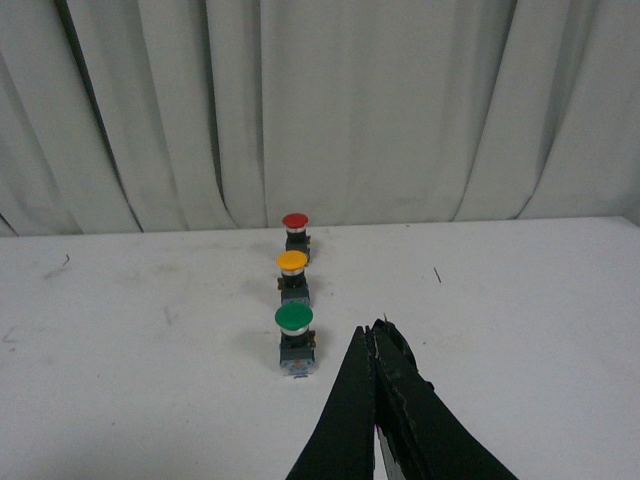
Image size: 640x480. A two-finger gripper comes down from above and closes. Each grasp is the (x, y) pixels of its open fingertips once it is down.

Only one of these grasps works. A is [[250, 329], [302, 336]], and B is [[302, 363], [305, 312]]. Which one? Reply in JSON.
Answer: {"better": "B", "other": "finger_hits_object"}

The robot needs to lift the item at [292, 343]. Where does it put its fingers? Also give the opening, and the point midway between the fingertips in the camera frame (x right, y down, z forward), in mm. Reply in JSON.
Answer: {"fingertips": [[267, 337], [324, 335]], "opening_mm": 58, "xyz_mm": [-26, 94, 412]}

